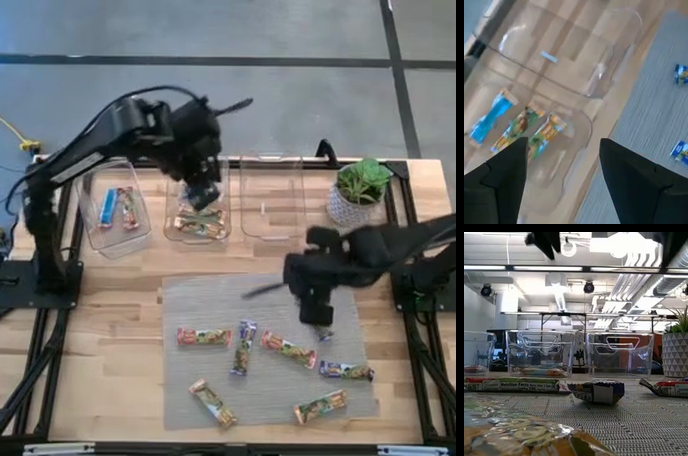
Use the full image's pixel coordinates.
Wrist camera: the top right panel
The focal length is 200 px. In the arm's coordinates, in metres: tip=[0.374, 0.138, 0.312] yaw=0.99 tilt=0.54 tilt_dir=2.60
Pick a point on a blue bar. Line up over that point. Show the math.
Blue bar: pixel (488, 115)
Spot straight below the gripper: (559, 151)
Gap right in the image ≈ -0.139 m
Gap up in the image ≈ 0.069 m
Image right, in the arm's axes = (cos(yaw), sin(yaw)) = (cos(0.99), sin(0.99)) = (0.549, 0.836)
Image up, in the arm's axes = (-sin(yaw), cos(yaw)) = (-0.836, 0.549)
Move = gap right * image right + gap up * image up = -0.139 * (0.549, 0.836) + 0.069 * (-0.836, 0.549) = (-0.134, -0.078) m
Target = tip + move = (0.374, 0.138) + (-0.134, -0.078) = (0.240, 0.060) m
Length of the move = sqrt((-0.134)^2 + (-0.078)^2) = 0.155 m
Lined up before moving (within 0.02 m)? 0.155 >= 0.02, so no
